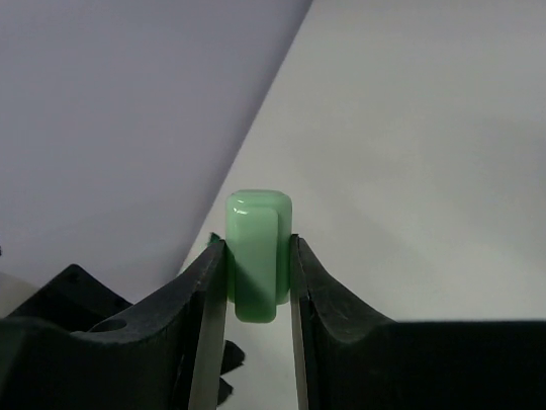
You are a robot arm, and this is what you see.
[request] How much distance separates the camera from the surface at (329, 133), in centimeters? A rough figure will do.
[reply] 47cm
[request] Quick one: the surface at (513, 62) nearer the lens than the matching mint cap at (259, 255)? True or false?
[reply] false
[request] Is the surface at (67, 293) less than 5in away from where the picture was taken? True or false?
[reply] false
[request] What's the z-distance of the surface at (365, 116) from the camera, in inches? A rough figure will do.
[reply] 17in
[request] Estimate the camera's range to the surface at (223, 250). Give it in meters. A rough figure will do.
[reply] 0.14m
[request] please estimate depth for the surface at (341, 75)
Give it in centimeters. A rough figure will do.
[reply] 49cm
